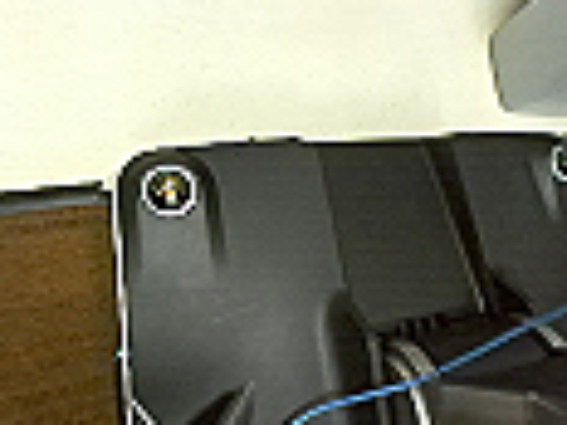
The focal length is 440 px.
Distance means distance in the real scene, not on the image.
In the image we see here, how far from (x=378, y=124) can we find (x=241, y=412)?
0.796 meters

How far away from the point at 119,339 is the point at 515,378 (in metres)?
0.365

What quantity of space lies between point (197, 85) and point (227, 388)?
53.9 cm

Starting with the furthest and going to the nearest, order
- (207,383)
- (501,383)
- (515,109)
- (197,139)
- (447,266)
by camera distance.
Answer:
(515,109) > (197,139) > (447,266) > (207,383) > (501,383)

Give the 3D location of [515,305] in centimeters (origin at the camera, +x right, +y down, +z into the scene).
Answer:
(27.7, 11.1, 51.1)

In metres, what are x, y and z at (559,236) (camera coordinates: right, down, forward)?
(0.374, 0.033, 0.577)

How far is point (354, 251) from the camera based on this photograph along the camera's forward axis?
1.729 ft

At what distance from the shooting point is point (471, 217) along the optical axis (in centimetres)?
55.0

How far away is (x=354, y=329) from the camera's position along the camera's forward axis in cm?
44.3

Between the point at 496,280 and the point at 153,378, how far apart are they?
402 millimetres

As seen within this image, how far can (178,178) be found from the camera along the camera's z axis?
0.459 m

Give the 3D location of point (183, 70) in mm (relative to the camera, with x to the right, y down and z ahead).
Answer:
(-171, -244, 778)

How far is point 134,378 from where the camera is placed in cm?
41.5

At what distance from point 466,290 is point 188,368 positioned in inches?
13.62

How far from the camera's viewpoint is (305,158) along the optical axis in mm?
513

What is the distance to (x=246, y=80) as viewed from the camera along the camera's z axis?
80.8 centimetres

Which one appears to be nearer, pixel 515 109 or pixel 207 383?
pixel 207 383

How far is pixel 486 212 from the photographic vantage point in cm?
55.4

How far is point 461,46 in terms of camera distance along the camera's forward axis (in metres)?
0.949

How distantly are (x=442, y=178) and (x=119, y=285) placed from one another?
418mm

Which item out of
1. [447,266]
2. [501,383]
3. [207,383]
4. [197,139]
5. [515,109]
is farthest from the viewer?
[515,109]

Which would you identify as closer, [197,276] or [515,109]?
[197,276]

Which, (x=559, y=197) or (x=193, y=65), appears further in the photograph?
(x=193, y=65)
